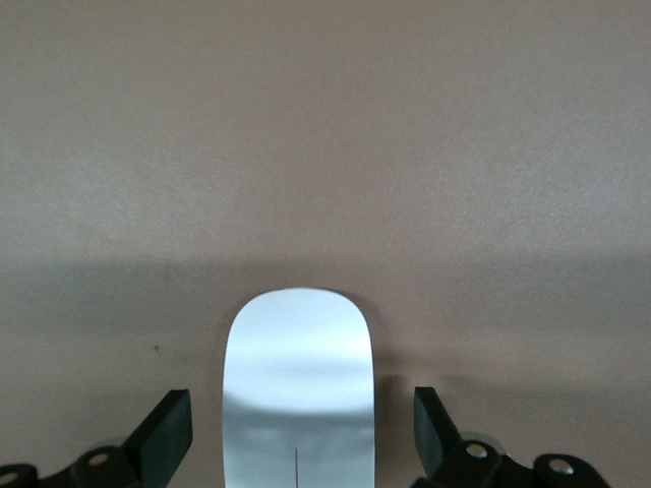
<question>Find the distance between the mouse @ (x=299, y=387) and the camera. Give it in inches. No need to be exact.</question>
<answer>6</answer>
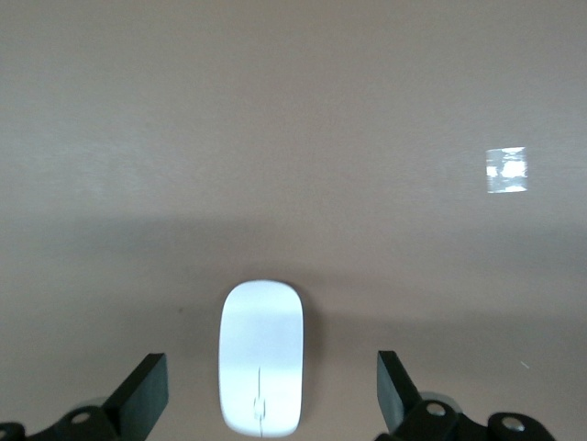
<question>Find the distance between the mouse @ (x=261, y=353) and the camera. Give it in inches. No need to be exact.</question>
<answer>10</answer>
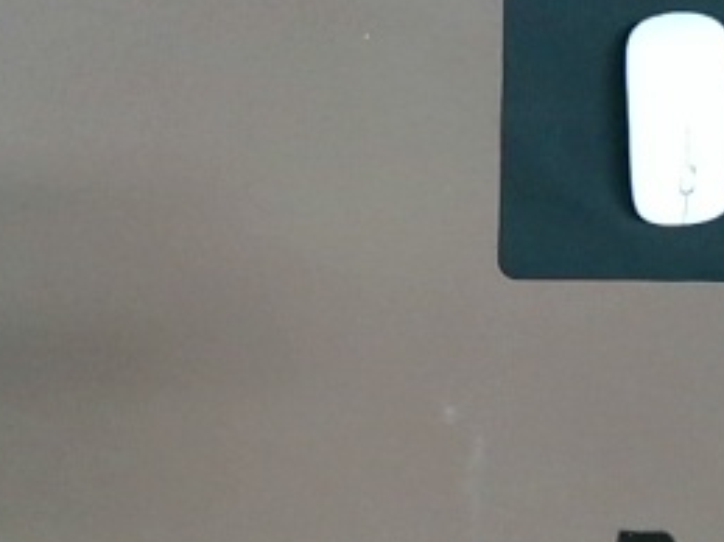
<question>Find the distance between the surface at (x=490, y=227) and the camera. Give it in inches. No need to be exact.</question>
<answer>23</answer>
